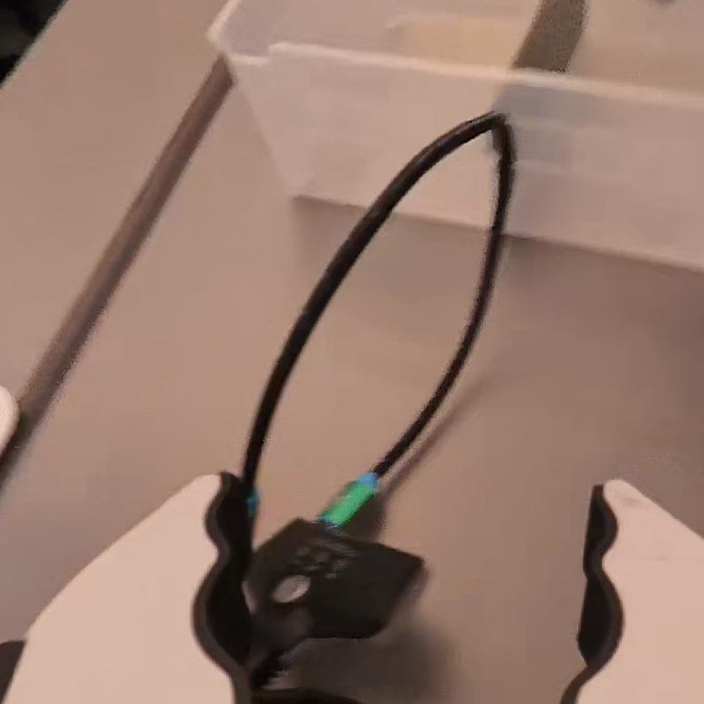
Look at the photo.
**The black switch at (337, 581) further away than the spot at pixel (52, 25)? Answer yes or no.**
no

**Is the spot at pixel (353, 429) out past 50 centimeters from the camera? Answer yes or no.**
no

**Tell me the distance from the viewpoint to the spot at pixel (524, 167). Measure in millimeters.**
397 millimeters

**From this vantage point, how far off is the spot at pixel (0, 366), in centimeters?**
45.4 centimeters

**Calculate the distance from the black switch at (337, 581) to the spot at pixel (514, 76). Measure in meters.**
0.236 meters

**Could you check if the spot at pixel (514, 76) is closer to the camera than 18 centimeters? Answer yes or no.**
no

